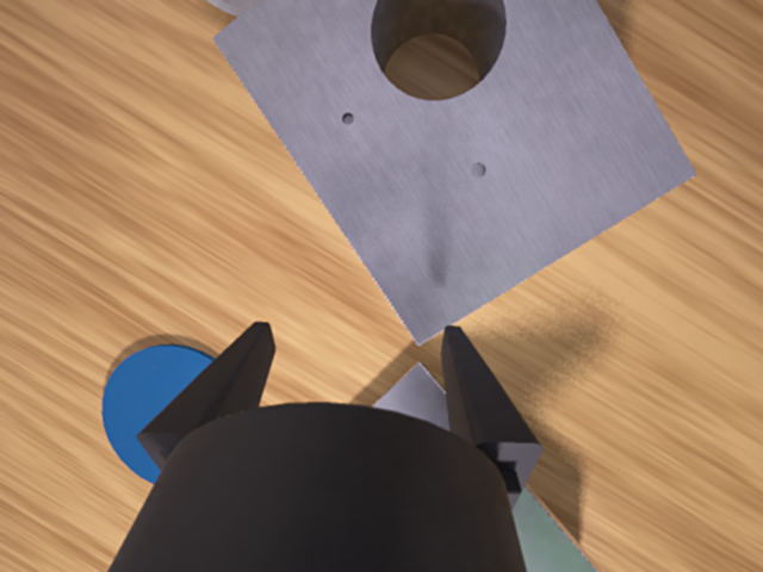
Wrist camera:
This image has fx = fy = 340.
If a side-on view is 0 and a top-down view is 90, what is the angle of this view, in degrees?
81 degrees
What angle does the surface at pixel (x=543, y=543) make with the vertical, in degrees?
65 degrees
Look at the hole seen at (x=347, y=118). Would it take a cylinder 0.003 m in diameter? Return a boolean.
true
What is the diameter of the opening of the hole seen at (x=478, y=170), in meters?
0.006 m
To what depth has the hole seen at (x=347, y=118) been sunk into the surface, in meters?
0.004 m
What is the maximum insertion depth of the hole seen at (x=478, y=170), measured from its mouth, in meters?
0.003 m
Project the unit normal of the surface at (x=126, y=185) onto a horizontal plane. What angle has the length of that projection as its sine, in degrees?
0 degrees
